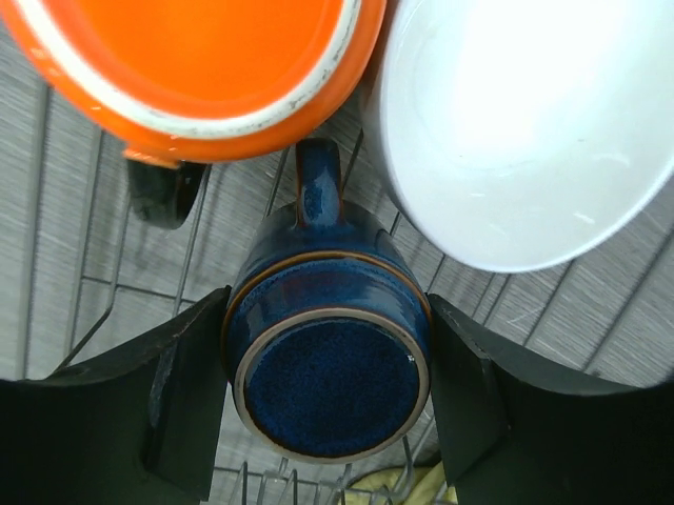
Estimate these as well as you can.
Which is the closer of the two, point (166, 465) or point (224, 303)? Format: JSON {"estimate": "point (166, 465)"}
Is point (65, 97) further back in the scene than point (335, 203)? Format: JSON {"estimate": false}
Check: point (223, 210) nearer than 100 millimetres to camera? Format: JSON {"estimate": false}
